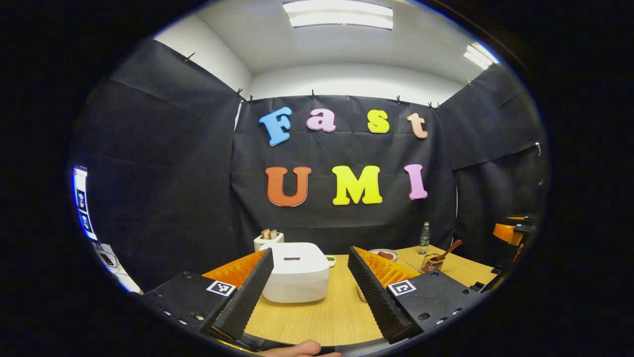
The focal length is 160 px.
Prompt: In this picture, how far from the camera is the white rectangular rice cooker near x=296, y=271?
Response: around 14.2 inches

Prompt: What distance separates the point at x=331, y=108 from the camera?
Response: around 45.7 inches

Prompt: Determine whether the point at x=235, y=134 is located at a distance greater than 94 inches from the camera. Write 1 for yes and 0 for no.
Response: 0

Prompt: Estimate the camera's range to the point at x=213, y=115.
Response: around 32.2 inches

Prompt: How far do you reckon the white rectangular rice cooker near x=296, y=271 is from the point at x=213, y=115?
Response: around 44.2 inches

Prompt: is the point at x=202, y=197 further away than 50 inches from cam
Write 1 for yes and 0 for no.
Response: 0

